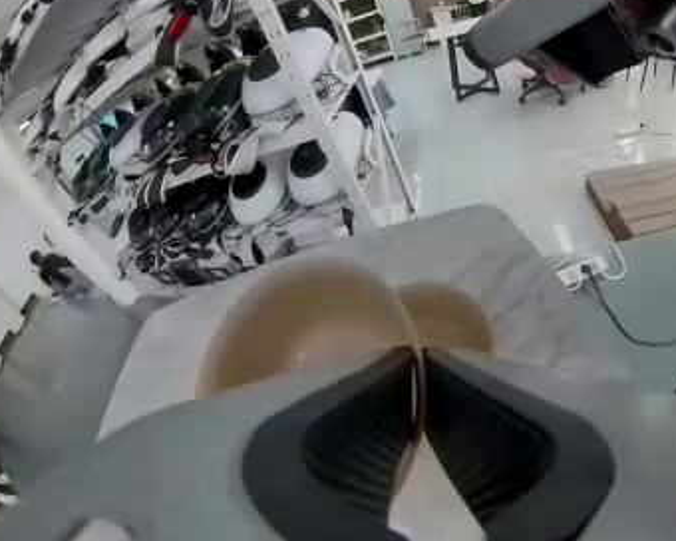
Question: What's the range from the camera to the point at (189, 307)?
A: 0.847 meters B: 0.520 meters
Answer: B

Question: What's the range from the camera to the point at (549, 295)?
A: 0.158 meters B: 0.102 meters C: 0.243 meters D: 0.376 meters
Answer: C

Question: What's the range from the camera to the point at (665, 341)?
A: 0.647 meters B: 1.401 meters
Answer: A

